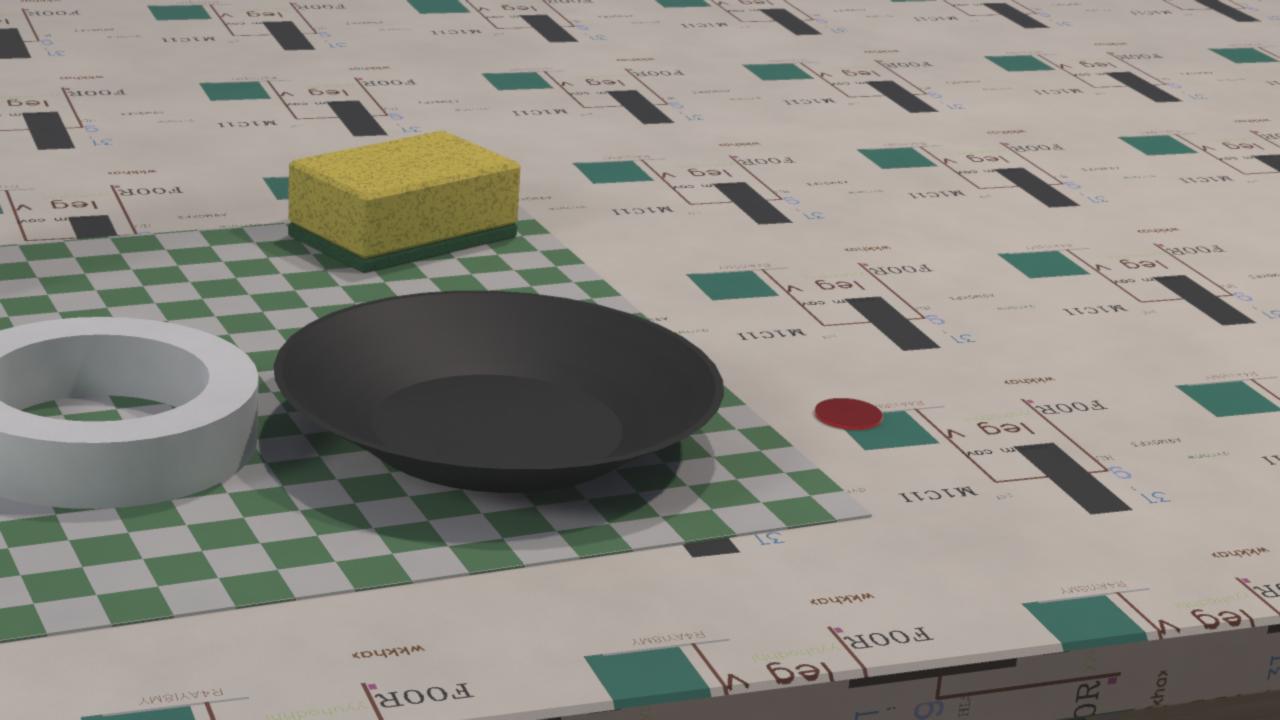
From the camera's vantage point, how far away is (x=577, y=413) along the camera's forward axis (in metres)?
0.909

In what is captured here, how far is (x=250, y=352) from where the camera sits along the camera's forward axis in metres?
0.950

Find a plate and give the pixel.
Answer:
(498, 386)

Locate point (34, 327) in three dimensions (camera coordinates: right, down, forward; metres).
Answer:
(-0.219, -0.012, 0.896)

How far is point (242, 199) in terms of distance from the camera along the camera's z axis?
1.113 m

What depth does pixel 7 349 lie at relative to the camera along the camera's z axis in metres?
0.876

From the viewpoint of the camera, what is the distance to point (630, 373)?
0.927 meters

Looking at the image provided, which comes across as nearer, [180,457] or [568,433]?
[180,457]

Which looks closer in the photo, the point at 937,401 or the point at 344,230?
the point at 937,401

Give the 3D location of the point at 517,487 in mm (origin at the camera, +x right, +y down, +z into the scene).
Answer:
(-42, 44, 846)

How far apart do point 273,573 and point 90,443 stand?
79mm

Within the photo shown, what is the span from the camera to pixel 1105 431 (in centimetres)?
94.1

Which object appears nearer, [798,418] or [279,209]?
[798,418]

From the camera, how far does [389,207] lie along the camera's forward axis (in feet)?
3.386

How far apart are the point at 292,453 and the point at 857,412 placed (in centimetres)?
21.5

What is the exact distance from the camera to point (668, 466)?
88.2 centimetres

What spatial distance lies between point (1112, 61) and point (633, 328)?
0.590 metres

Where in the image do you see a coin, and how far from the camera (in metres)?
(848, 413), 0.934 metres

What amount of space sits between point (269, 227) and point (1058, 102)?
482 mm
